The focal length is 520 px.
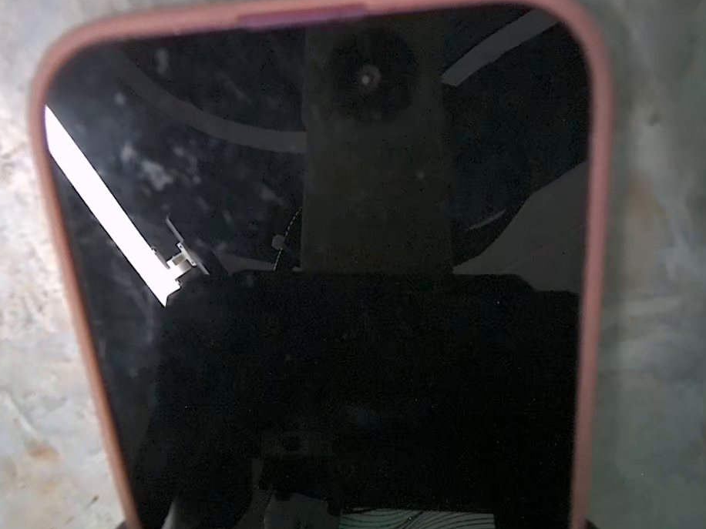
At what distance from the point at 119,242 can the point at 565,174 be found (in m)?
0.065

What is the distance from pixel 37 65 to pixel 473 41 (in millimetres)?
61

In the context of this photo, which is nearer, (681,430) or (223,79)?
(223,79)

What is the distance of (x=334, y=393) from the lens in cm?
8.2

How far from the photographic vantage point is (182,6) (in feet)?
0.231

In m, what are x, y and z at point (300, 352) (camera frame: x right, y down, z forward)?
(-0.008, 0.013, 0.081)

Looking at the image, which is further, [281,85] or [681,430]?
[681,430]

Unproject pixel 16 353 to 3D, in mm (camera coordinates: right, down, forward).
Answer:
(-56, 14, 87)

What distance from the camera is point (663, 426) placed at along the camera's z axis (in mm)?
93

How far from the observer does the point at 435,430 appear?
0.084 meters

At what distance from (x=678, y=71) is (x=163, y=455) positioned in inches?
3.79

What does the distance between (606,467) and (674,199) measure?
0.047 meters

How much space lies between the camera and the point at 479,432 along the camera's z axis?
0.084 meters

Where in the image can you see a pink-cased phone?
(330, 279)

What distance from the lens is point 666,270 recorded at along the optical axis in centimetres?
8.3

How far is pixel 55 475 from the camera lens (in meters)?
0.094

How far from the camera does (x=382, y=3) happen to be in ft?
0.223
